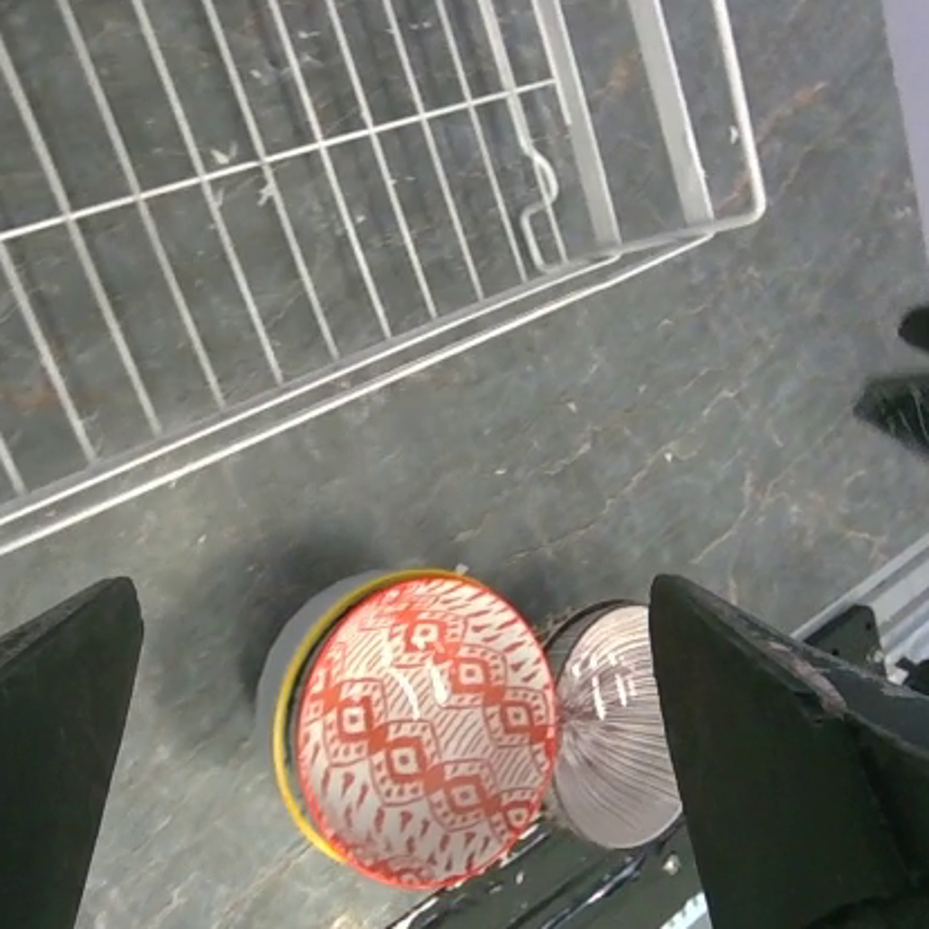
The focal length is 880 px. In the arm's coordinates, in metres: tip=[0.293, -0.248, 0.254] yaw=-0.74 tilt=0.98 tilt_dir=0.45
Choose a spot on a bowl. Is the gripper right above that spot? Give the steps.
Bowl: at (427, 705)
Where the gripper would land: (107, 528)
Error right in the image ≈ 0.131 m
Error up in the image ≈ -0.081 m
Image right, in the arm's axes = (cos(yaw), sin(yaw)) = (cos(-0.74), sin(-0.74)) = (0.738, -0.674)
Image up, in the arm's axes = (-sin(yaw), cos(yaw)) = (0.674, 0.738)
Move = error right * image right + error up * image up = 0.131 * (0.738, -0.674) + (-0.081) * (0.674, 0.738) = (0.042, -0.148) m
Target = tip + move = (0.293, -0.248) + (0.042, -0.148) = (0.335, -0.396) m
Distance to move = sqrt(0.042^2 + (-0.148)^2) = 0.154 m
Lined up (within 0.02 m)? 0.154 >= 0.02, so no
